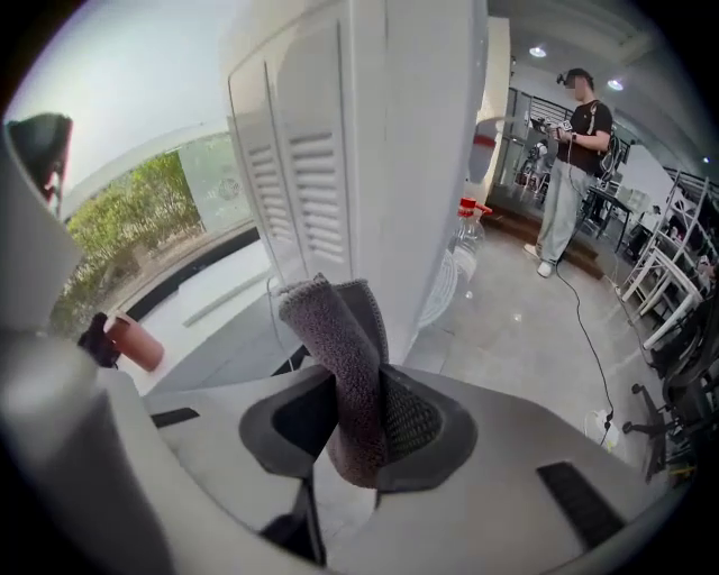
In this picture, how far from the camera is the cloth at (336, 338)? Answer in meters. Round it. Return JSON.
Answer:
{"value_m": 0.09}
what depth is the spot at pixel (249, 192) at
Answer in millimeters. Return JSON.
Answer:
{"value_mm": 198}
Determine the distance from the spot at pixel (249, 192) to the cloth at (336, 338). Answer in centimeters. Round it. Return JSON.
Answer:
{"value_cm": 24}
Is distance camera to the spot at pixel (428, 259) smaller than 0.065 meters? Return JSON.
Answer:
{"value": false}
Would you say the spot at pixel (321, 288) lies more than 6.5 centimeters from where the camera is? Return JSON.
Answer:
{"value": true}
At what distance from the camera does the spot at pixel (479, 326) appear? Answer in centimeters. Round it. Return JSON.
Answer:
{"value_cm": 76}
